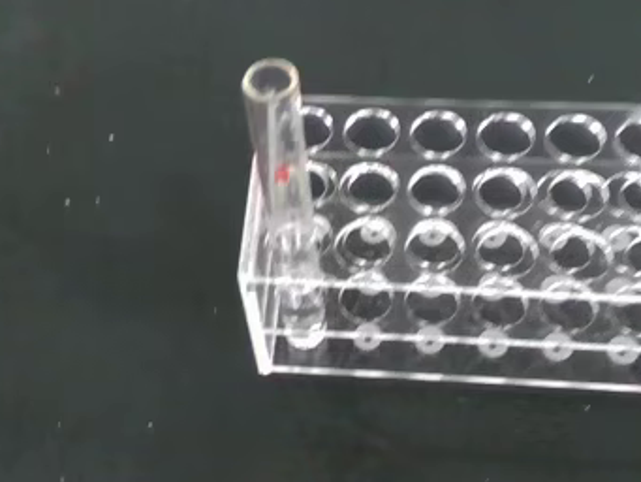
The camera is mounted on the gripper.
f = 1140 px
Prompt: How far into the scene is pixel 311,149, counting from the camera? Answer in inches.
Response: 16.5 inches

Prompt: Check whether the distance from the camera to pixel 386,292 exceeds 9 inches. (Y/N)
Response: Y

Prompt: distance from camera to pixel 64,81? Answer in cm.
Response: 52.9 centimetres

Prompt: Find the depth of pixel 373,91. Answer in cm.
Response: 51.7 centimetres

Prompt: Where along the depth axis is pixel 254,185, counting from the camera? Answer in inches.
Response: 15.6 inches

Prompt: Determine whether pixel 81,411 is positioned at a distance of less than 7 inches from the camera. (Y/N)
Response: N

